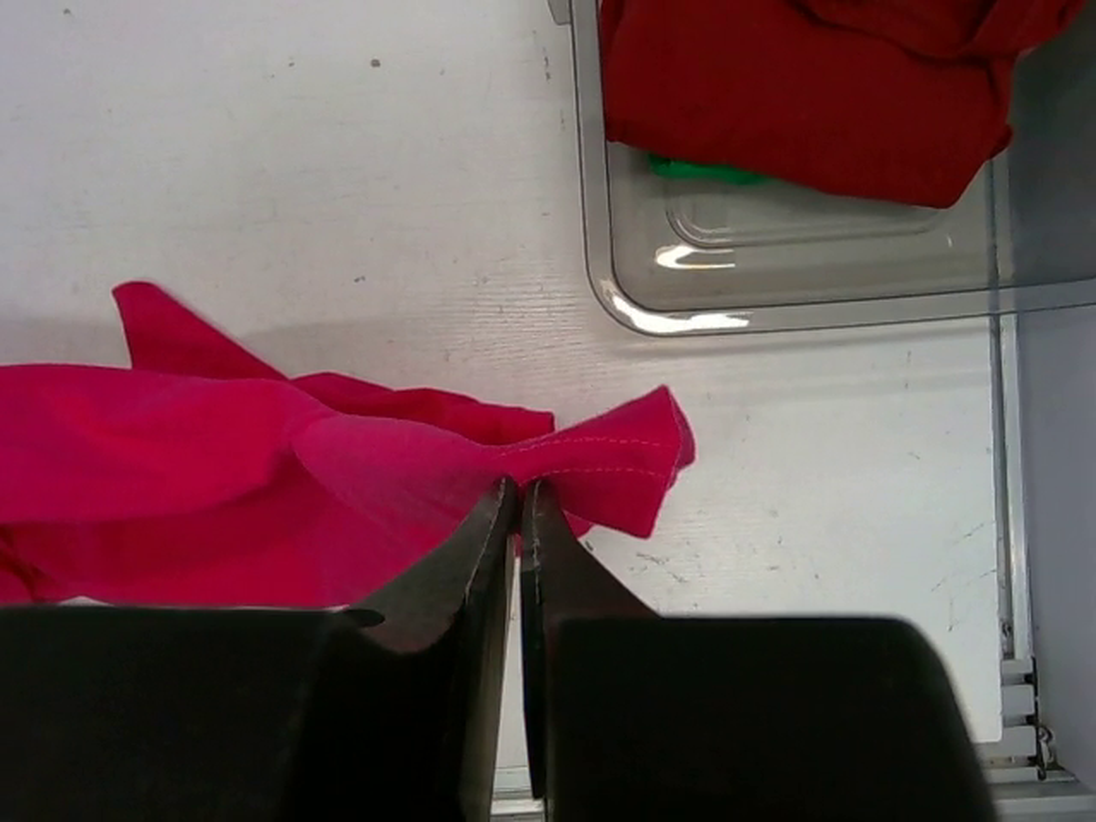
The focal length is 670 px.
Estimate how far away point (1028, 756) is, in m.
0.469
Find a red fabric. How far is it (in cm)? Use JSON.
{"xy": [862, 98], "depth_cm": 36.0}
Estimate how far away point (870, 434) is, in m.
0.441
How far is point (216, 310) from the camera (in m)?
0.448
